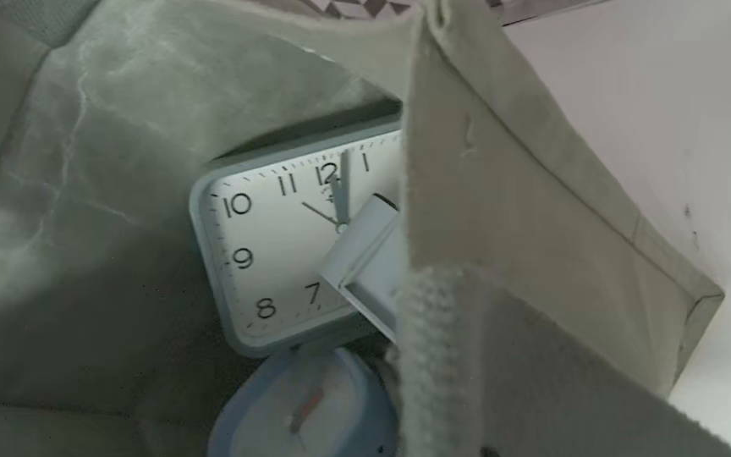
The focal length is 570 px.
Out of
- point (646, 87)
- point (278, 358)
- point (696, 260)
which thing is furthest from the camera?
point (646, 87)

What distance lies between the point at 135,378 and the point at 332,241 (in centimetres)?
14.4

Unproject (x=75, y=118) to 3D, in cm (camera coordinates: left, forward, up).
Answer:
(12.3, 24.6, 4.5)

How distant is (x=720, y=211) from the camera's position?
358mm

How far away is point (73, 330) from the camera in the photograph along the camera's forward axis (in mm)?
291

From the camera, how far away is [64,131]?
248 millimetres

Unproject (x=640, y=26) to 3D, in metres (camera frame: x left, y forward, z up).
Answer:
(-0.218, 0.423, 0.149)

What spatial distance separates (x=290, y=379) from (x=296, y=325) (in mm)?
30

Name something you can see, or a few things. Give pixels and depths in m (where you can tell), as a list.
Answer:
- alarm clock [292, 242]: 0.262 m
- smaller blue clock [302, 453]

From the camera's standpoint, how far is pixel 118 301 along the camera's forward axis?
29.8 centimetres

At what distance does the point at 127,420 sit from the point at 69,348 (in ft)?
0.18

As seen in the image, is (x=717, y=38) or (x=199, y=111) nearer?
(x=199, y=111)

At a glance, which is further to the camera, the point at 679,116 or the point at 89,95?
the point at 679,116

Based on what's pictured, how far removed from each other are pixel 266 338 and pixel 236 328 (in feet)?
0.05

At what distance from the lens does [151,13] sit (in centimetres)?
22.2

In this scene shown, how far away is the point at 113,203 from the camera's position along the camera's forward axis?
270mm

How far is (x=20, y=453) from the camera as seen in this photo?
10.77 inches

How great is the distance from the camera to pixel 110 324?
0.991ft
